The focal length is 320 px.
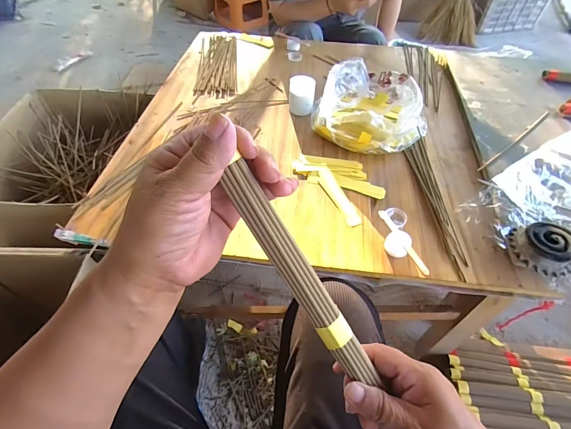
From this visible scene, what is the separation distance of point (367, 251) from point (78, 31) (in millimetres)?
2121

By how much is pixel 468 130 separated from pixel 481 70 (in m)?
0.276

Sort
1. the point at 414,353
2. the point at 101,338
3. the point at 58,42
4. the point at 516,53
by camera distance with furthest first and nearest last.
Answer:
1. the point at 58,42
2. the point at 516,53
3. the point at 414,353
4. the point at 101,338

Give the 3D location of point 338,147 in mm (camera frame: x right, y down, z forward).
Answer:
(108, -136, 659)

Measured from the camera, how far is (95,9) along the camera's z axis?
6.562 ft

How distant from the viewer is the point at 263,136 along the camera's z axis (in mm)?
673

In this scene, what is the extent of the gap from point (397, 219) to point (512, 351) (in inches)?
22.19

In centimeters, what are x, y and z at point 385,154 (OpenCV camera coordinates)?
(19.8, -11.8, 64.2)

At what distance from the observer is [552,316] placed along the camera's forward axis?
880 mm

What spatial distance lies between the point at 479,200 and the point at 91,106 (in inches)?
35.03

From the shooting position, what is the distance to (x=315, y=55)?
2.970ft

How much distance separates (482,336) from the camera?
0.844m

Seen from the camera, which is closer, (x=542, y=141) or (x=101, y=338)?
(x=101, y=338)

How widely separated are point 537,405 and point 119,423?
780 millimetres

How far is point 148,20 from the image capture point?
1950 mm

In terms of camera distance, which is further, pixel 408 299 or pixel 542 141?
pixel 408 299

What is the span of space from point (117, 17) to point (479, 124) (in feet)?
6.973

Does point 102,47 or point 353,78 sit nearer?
point 353,78

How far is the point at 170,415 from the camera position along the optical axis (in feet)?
1.291

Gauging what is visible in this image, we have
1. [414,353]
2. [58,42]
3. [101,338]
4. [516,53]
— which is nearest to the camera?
[101,338]

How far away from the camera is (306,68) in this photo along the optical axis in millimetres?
860

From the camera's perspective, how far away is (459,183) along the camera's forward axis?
600 mm

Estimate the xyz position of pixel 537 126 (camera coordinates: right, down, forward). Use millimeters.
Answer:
(536, -188, 690)
